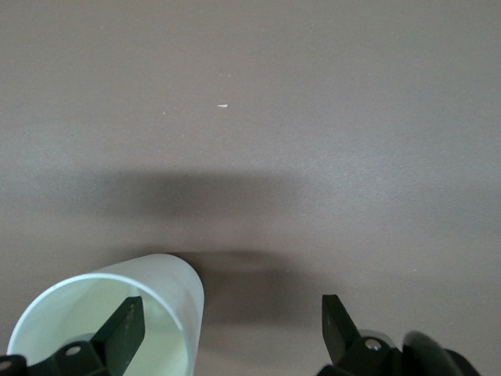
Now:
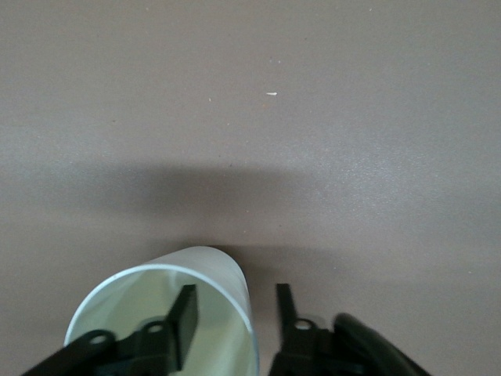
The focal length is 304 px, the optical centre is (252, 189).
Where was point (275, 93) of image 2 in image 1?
[226, 105]
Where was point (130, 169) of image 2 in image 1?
[89, 181]
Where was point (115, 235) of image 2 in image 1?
[77, 246]
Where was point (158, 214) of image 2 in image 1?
[118, 224]
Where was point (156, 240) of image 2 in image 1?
[116, 250]
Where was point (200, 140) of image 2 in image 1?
[155, 152]
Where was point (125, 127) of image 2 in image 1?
[84, 141]
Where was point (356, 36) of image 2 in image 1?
[301, 49]
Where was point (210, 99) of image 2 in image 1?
[164, 113]
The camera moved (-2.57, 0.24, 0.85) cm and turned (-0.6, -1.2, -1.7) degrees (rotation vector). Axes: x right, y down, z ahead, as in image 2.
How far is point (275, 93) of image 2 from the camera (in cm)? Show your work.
Same point in image 1: (226, 105)
Lens distortion: small
Corrected for the turn = (226, 105) rotated by (0.6, 1.2, 1.7) degrees = (235, 101)
Disparity in x = 235 − 275 = -40 px
Pixels from centre = 235 − 252 = -17 px
Depth = (focal length × move right − pixels from centre × move ahead) ÷ disparity = (304 × (-2.57) − (-17) × 0.85) ÷ (-40) = (-781.28 − (-14.45)) ÷ (-40) = -766.83 ÷ (-40) = 19.2 cm
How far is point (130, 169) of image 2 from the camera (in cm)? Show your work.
Same point in image 1: (89, 181)
Lens distortion: small
Corrected for the turn = (89, 181) rotated by (0.6, 1.2, 1.7) degrees = (97, 173)
Disparity in x = 97 − 130 = -33 px
Pixels from centre = 97 − 252 = -155 px
Depth = (focal length × move right − pixels from centre × move ahead) ÷ disparity = (304 × (-2.57) − (-155) × 0.85) ÷ (-33) = (-781.28 − (-131.75)) ÷ (-33) = -649.53 ÷ (-33) = 19.7 cm
